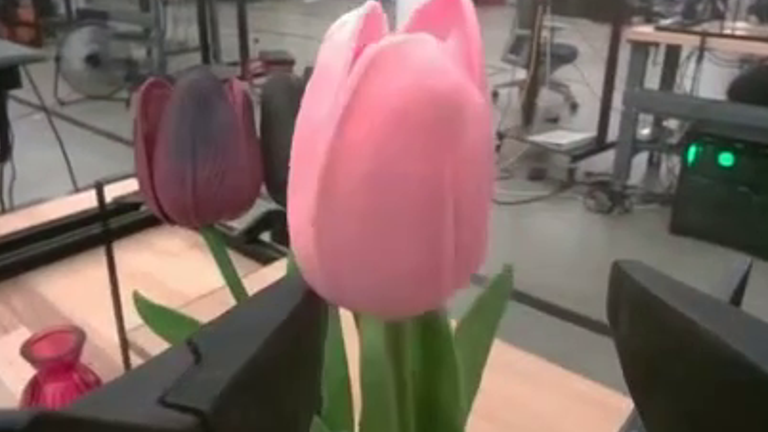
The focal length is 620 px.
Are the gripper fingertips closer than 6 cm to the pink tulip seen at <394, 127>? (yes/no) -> Yes.
